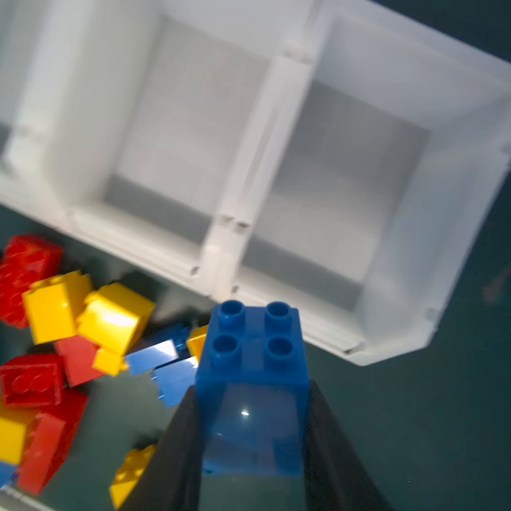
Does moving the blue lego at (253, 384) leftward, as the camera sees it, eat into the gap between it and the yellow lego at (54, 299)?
yes
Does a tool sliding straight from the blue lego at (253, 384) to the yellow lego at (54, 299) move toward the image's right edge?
no
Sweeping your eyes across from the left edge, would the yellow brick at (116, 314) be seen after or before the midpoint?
before
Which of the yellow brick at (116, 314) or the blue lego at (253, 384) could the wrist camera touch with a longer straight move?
the yellow brick
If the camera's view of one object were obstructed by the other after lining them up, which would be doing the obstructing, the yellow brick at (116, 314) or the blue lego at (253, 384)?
the blue lego
